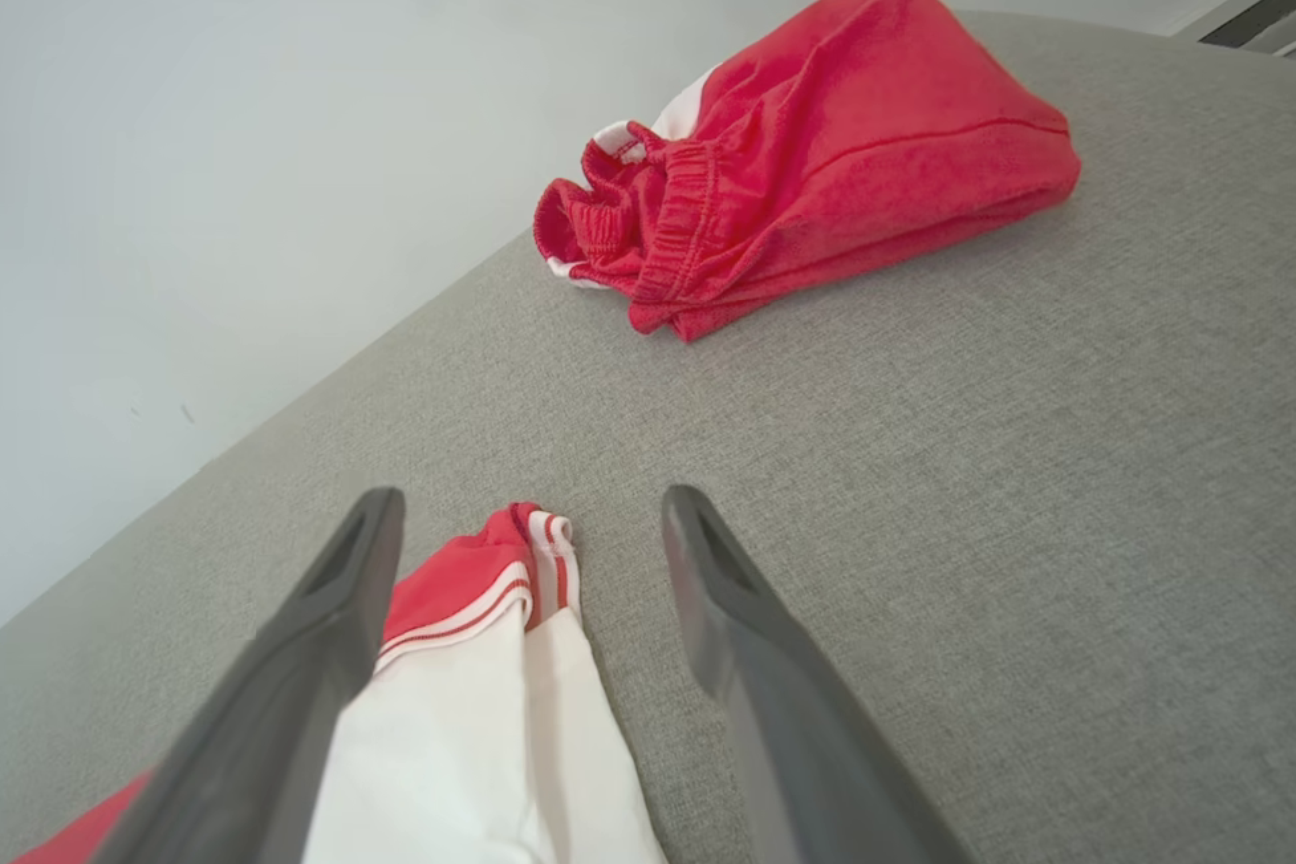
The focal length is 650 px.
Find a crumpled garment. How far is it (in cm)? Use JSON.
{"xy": [832, 161], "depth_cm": 20.3}
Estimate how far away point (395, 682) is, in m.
0.20
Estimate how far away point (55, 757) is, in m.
0.34
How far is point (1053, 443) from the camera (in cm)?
16.4
